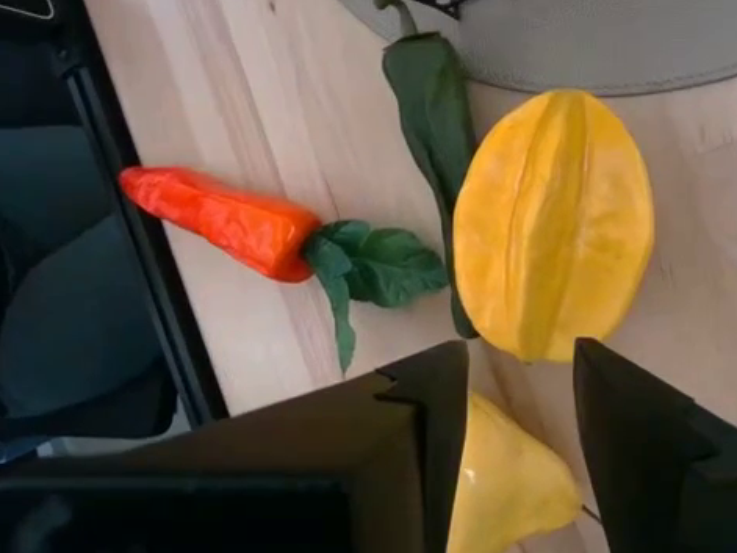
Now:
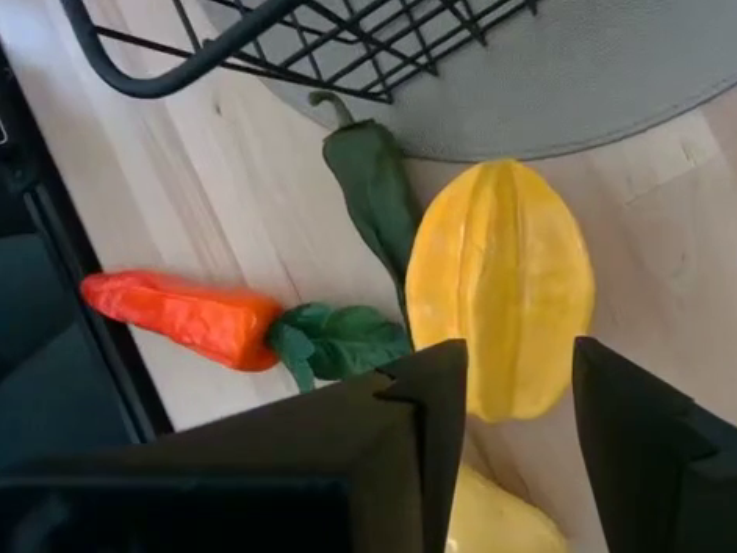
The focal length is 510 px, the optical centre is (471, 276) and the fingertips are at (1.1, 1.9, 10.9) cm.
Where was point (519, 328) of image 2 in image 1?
[569, 268]
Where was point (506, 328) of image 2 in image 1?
[556, 265]
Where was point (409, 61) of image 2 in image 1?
out of view
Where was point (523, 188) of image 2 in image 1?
[593, 124]
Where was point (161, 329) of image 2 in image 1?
[198, 229]
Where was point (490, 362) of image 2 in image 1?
[536, 297]
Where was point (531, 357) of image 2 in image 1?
[574, 301]
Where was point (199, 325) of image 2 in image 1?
[237, 228]
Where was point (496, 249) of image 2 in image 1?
[560, 182]
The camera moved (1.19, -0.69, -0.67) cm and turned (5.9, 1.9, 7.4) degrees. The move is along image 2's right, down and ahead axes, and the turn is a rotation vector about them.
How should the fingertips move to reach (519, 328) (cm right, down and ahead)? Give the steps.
Match in image 1: (569, 268)
Lens distortion: small
Without the rotation = (569, 268) rotated by (-5.9, -1.9, -7.4) degrees = (553, 309)
Disparity in x = 553 - 519 = 34 px
Pixels from centre = 553 - 471 = 82 px
Depth = (focal length · move right - pixels from centre · move ahead) / disparity = (510 · 1.19 - 82 · (-0.67)) / 34 = (606.9 - (-54.94)) / 34 = 661.84 / 34 = 19.5 cm
Right of the camera = (x - centre x) · depth / focal length = (519 - 471) · 19.5 / 510 = 1.8 cm
Down from the camera = (y - centre y) · depth / focal length = (328 - 276) · 19.5 / 510 = 2.0 cm
From the fingertips = (right, down, depth) - fingertips = (1.8, 2.0, 19.5) - (1.1, 1.9, 10.9) = (0.7, 0.1, 8.6) cm
Between the fingers? no
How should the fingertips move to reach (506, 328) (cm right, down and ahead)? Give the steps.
Match in image 1: (556, 265)
Lens distortion: small
Without the rotation = (556, 265) rotated by (-5.9, -1.9, -7.4) degrees = (540, 308)
Disparity in x = 540 - 506 = 34 px
Pixels from centre = 540 - 471 = 69 px
Depth = (focal length · move right - pixels from centre · move ahead) / disparity = (510 · 1.19 - 69 · (-0.67)) / 34 = (606.9 - (-46.23)) / 34 = 653.13 / 34 = 19.2 cm
Right of the camera = (x - centre x) · depth / focal length = (506 - 471) · 19.2 / 510 = 1.3 cm
Down from the camera = (y - centre y) · depth / focal length = (328 - 276) · 19.2 / 510 = 2.0 cm
From the fingertips = (right, down, depth) - fingertips = (1.3, 2.0, 19.2) - (1.1, 1.9, 10.9) = (0.2, 0.1, 8.3) cm
Between the fingers? no
